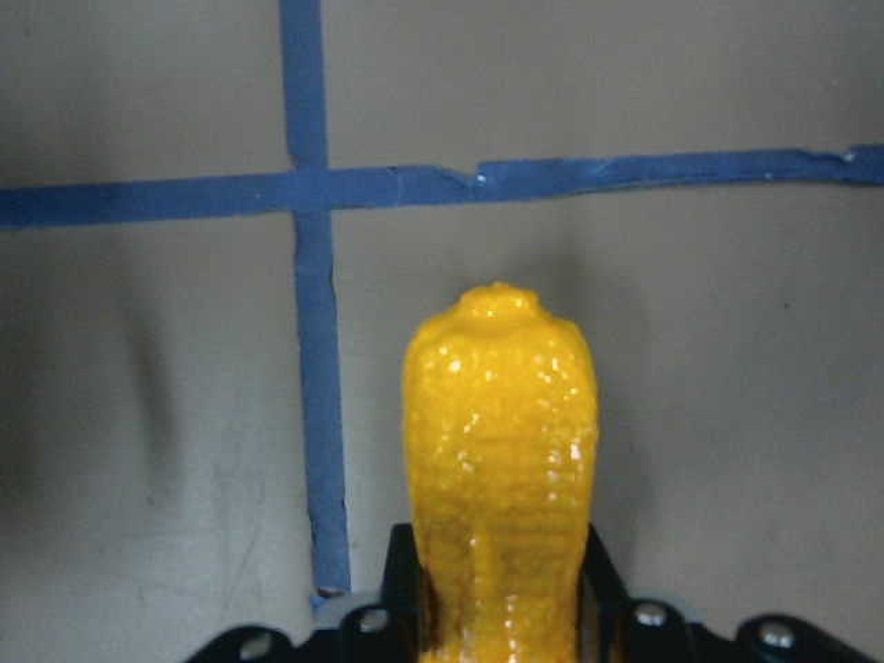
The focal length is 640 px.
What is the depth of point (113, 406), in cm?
16.5
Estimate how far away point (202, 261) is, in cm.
16.0
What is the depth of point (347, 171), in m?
0.156
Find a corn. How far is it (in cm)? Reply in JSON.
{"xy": [499, 380], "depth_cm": 13.3}
